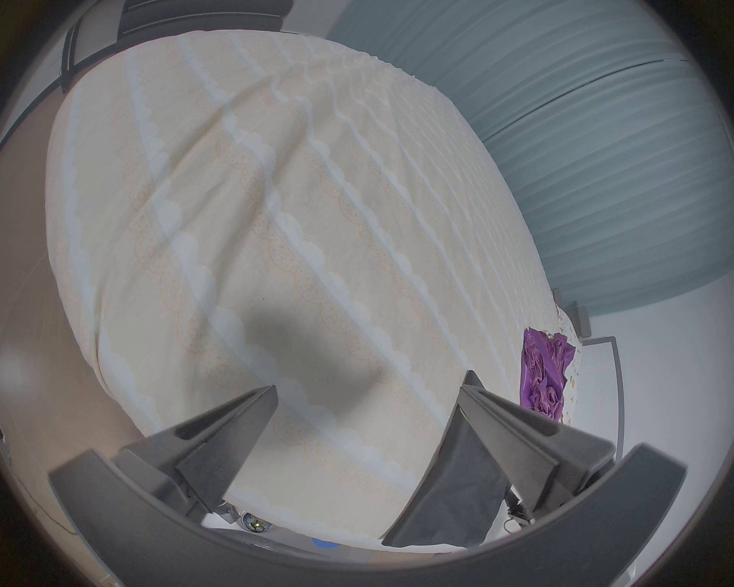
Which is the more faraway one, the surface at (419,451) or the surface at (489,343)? the surface at (489,343)
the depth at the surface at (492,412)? approximately 6.1 cm
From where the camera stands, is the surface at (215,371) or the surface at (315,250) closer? the surface at (215,371)
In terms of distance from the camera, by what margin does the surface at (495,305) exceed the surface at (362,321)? approximately 16.6 cm
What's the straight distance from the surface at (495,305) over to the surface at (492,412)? approximately 32.2 cm
